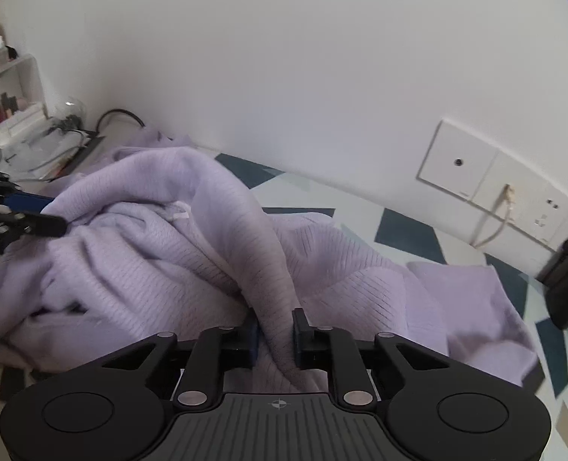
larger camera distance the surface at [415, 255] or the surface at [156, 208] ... The surface at [415, 255].
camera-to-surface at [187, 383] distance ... 2.3 in.
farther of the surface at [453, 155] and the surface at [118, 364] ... The surface at [453, 155].
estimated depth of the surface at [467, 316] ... 11.2 in.
